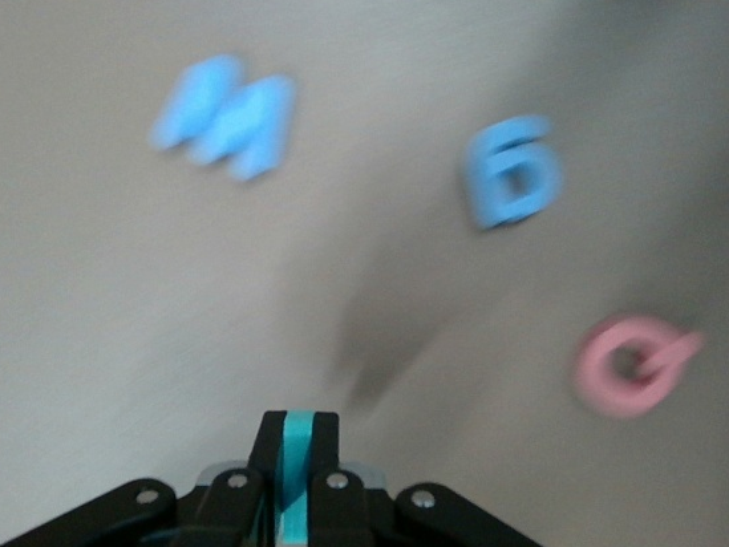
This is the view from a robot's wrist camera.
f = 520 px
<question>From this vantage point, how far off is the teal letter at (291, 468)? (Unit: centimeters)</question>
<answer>13.7</answer>
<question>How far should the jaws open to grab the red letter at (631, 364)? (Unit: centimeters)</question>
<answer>3.3</answer>
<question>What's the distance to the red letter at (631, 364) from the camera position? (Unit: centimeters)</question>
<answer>17.8</answer>
